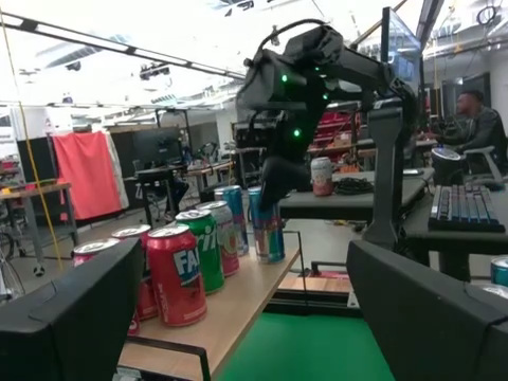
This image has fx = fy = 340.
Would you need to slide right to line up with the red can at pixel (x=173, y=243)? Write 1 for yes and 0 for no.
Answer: 0
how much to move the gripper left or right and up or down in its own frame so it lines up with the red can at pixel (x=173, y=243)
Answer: 6.3 centimetres to the left, 14.8 centimetres down.
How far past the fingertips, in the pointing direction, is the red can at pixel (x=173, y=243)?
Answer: About 28.0 centimetres.
